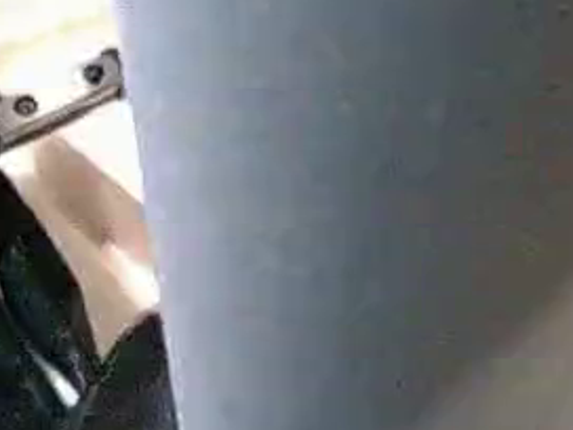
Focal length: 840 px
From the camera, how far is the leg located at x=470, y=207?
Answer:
4.8 centimeters
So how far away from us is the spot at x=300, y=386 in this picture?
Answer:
5.9 centimeters
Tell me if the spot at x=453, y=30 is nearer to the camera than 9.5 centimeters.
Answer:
yes
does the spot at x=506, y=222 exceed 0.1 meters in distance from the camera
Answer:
no
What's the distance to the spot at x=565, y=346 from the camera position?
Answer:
5.5 centimeters
